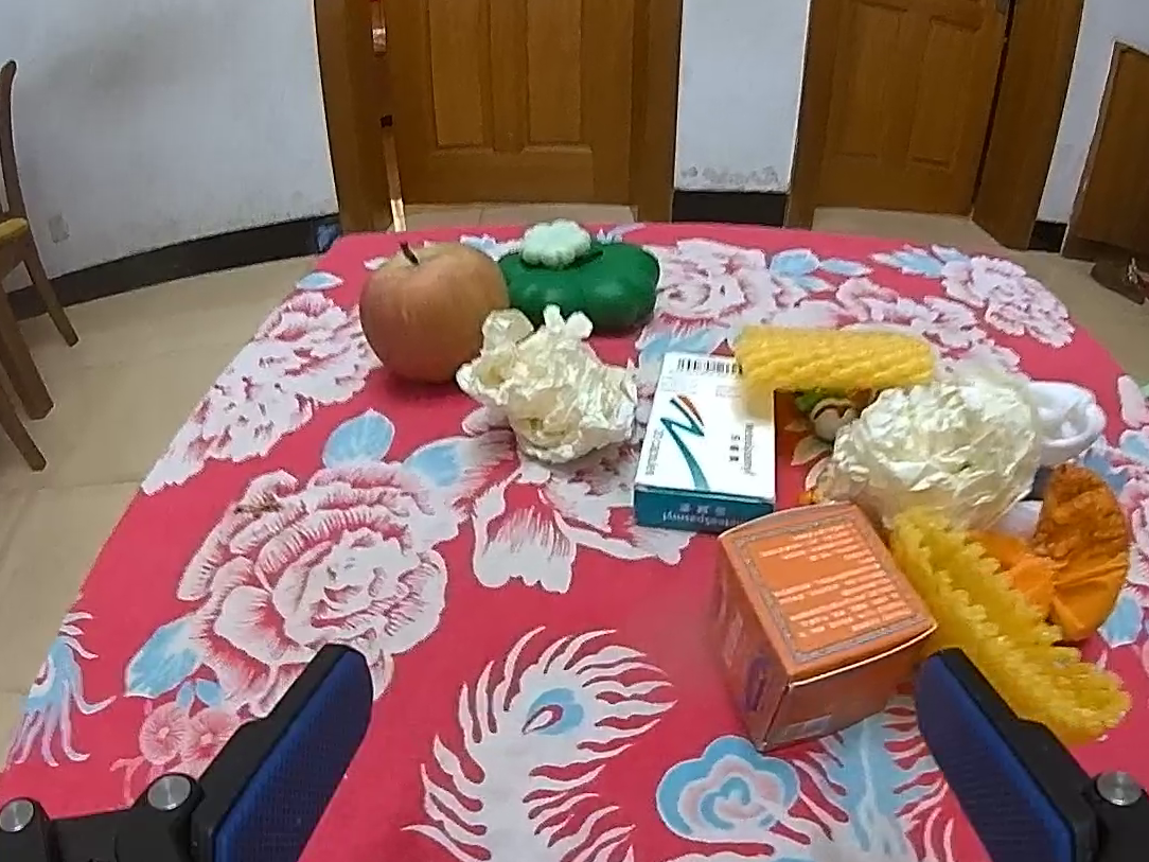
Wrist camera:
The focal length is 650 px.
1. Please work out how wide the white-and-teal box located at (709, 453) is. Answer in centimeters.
4.9 cm
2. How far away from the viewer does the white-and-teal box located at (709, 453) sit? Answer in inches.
9.3 in
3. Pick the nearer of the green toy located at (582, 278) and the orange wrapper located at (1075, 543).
The orange wrapper
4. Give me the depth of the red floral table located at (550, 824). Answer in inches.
6.0 in
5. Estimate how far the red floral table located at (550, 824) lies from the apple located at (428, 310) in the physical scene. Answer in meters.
0.206 m
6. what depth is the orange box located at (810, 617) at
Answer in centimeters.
15.3 cm
